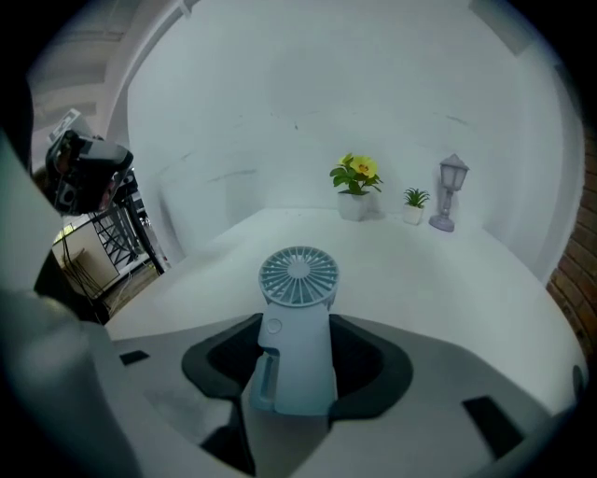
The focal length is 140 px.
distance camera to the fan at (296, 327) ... 9 centimeters.
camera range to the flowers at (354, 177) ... 27 centimeters.
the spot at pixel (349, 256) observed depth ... 22 centimeters.
